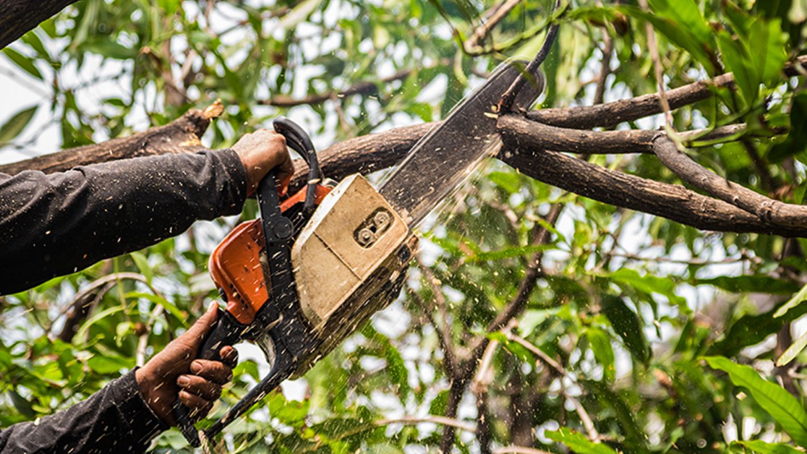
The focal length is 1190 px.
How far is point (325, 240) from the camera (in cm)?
144.7
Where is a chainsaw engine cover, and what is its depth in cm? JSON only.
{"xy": [349, 261], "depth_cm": 146.0}
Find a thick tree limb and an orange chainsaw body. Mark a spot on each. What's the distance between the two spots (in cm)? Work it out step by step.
Thick tree limb: pixel (600, 139), depth ≈ 144.1 cm
Orange chainsaw body: pixel (247, 262), depth ≈ 146.9 cm
Offset in the image plane ≈ 45.5 cm
Depth offset = 146.9 − 144.1 = 2.8 cm
Straight-line distance = √(offset in the image plane² + depth offset²) = √(45.5² + 2.8²) = 45.6 cm
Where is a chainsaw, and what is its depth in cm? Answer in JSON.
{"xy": [338, 243], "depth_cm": 145.5}
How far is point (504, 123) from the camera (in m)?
1.540
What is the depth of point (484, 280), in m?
1.975
